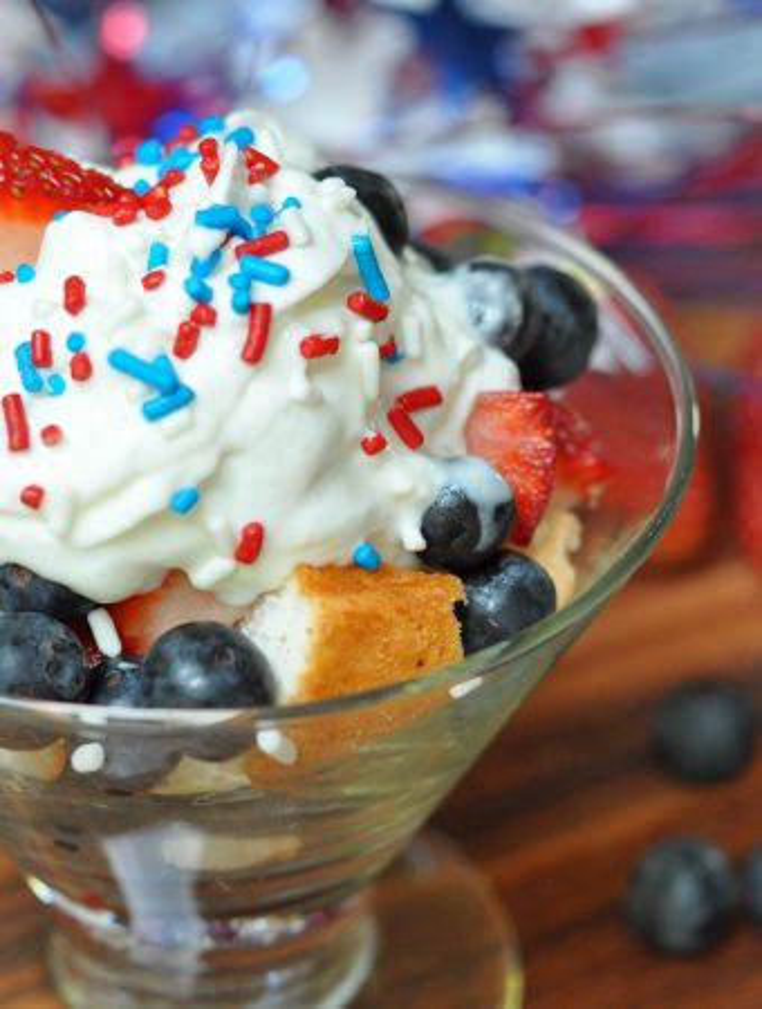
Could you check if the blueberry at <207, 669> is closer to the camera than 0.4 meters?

Yes

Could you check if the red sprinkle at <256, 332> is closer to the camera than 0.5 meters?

Yes

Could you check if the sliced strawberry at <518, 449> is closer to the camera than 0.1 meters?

No

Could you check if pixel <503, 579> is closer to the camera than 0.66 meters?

Yes

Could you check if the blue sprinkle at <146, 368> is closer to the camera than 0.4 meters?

Yes

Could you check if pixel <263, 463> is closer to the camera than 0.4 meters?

Yes

